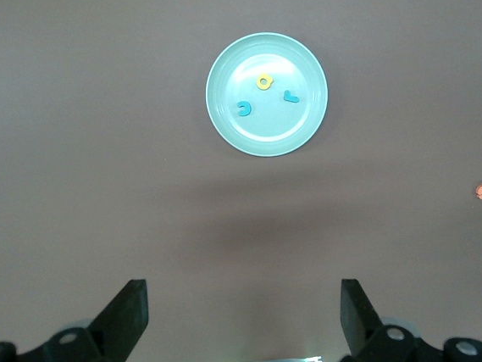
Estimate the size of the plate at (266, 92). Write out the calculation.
True size ≈ 19.8 cm
Edge pixels: (266, 32), (266, 156)
Size in the image = 156 - 32 = 124 px
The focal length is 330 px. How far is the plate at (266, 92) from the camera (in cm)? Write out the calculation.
Distance from the camera = focal length * true size / size in the image = 330 * 19.8 / 124 = 52.7 cm
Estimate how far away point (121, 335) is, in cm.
12.3
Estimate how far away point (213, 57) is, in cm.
54.4
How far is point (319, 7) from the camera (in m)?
0.53
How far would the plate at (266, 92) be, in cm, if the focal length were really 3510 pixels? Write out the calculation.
Distance from the camera = focal length * true size / size in the image = 3510 * 19.8 / 124 = 560.5 cm
